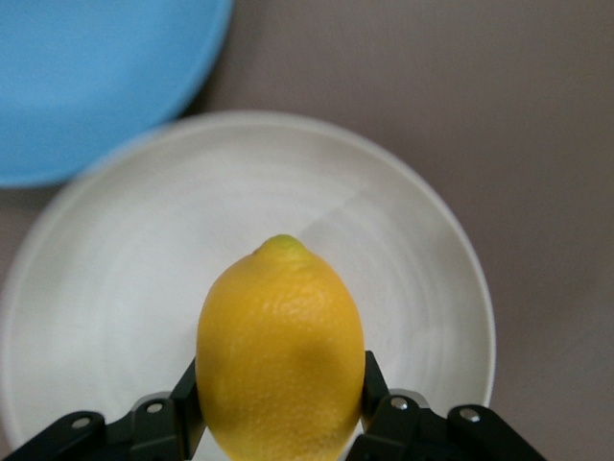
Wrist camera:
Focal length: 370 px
Of the lemon at [280, 349] and the beige plate at [125, 279], which sits deeper in the scene?
Answer:
The beige plate.
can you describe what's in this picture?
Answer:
a black gripper is holding a yellow lemon above a whitish plate, with part of a blue plate in the corner and a plain grey-brown surface underneath.
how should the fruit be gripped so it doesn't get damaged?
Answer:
gently, from both sides
Tell me the distance between the spot at [156, 321] and the blue plate at [86, 77].
Answer:
12 cm.
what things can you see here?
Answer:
a lemon, a whitish plate, a blue plate and the black fingers of a gripper.
What is the true 3D distance from the beige plate at [125, 279] to the lemon at [280, 349]?
Answer:
11 cm.
Camera-to-spot at [176, 293] range?
Answer:
19 cm.
